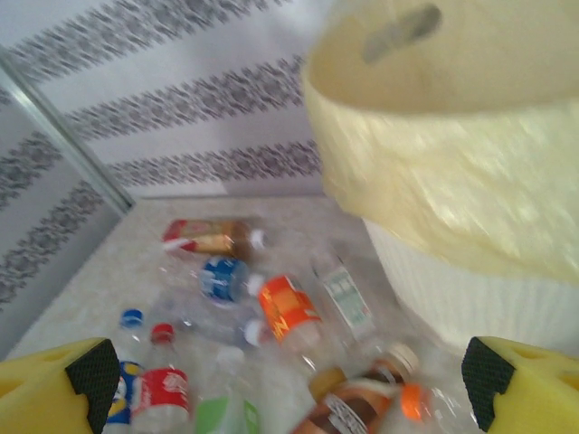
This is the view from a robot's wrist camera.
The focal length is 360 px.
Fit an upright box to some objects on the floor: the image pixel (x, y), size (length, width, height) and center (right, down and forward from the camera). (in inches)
clear bottle with white label: [346, 303], [5.5, 2.3, 2.4], [2.6, 3.8, 16.8] in
plastic bottle with orange label: [290, 314], [5.5, 2.2, 2.4], [0.7, 5.5, 16.1] in

